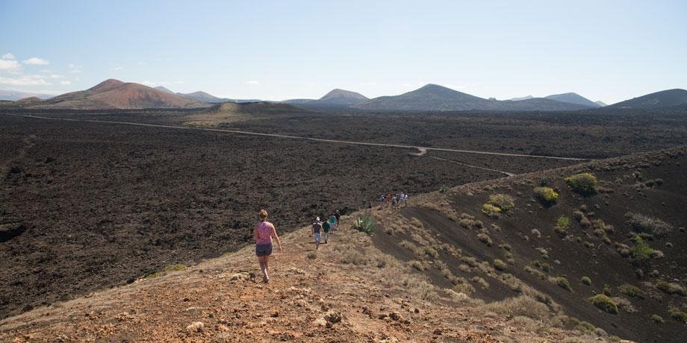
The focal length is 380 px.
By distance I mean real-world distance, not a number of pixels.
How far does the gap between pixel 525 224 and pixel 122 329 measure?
2391cm

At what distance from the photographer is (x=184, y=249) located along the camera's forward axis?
844 inches

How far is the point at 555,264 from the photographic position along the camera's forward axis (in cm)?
2111

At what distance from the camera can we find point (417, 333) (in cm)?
845

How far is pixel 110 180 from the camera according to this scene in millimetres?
37156

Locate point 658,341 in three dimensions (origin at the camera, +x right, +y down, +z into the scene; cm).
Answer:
(1318, 710, 1586)

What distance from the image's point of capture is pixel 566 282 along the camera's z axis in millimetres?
18797

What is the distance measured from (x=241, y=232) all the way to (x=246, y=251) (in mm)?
8950

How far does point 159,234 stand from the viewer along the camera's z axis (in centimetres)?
2384

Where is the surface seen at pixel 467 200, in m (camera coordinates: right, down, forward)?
(8.55, 2.04, 26.27)

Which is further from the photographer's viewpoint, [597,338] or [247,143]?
[247,143]

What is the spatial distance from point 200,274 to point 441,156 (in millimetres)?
53841

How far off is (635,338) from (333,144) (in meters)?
57.2

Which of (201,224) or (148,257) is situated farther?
(201,224)

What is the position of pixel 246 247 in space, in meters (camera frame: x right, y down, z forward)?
(-4.78, 3.79, 18.78)

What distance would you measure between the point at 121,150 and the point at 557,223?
54119 millimetres

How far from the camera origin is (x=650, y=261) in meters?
23.1

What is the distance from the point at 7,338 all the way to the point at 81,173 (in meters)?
38.4

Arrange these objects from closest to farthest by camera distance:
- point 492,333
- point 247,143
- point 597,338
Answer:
point 492,333 < point 597,338 < point 247,143

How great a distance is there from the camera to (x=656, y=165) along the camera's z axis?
37.4m

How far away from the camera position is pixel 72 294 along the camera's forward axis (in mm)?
15570

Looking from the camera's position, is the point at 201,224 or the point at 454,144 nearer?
the point at 201,224

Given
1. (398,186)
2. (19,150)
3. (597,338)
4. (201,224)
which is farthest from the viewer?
(19,150)
